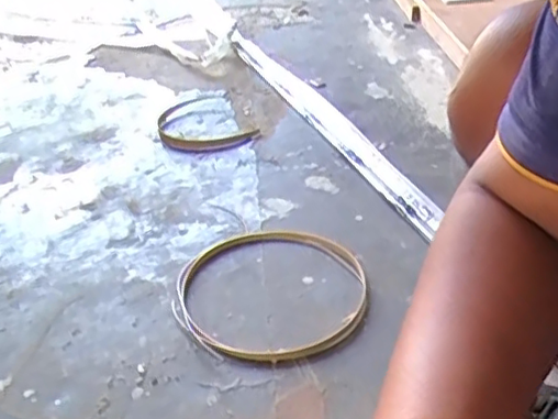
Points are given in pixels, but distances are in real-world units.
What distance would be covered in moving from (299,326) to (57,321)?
1.038ft

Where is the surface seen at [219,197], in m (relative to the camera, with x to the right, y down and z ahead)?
(-0.102, -0.020, 1.158)

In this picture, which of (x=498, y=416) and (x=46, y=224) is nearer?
(x=498, y=416)

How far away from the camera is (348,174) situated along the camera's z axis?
3.927 ft

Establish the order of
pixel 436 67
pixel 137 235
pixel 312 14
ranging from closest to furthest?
pixel 137 235, pixel 436 67, pixel 312 14

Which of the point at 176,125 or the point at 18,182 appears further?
the point at 176,125

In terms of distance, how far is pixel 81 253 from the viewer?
1.033 metres

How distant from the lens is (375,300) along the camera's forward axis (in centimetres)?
89.1

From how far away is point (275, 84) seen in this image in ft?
5.172

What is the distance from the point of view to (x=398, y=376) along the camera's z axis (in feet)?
1.043

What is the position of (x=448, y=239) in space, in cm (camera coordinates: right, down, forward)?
(9.3, 1.6, 37.8)

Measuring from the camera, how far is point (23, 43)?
2080 mm

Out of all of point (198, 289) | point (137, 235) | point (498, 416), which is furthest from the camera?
point (137, 235)

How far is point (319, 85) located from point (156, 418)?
1014mm

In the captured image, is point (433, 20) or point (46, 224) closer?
point (46, 224)

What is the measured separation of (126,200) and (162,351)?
1.290 feet

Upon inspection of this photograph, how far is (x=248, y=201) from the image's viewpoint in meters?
1.140

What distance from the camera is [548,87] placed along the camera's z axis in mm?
335

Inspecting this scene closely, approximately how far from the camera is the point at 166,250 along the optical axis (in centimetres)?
102.5

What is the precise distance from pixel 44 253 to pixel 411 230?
555mm

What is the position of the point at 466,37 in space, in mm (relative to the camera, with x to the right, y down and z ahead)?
(475, -435, 1749)

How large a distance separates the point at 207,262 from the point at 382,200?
305 mm

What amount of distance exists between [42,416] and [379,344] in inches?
15.68
